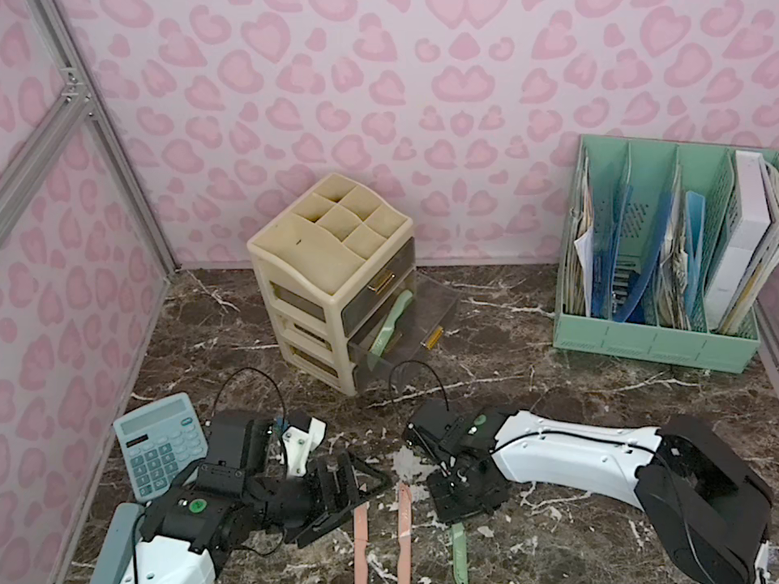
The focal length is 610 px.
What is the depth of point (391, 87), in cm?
99.3
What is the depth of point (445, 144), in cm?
107.7
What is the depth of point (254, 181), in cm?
112.1
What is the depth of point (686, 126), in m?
1.050
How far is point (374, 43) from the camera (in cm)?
93.7
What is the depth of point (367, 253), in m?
0.906
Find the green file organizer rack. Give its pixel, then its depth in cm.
(665, 244), 95.2 cm
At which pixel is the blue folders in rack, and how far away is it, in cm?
(610, 224), 98.6 cm
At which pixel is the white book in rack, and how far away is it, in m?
(762, 220), 0.925 m
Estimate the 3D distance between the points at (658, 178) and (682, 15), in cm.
26.7
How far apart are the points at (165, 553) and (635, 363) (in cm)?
82.4
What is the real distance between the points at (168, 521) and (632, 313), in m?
0.761
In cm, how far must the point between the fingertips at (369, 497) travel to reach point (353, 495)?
10.5
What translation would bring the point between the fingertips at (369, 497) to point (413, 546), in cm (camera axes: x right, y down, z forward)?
5.3, 10.1, 10.3
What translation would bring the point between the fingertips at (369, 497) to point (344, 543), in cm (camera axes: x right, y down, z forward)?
-4.6, 10.0, 10.9
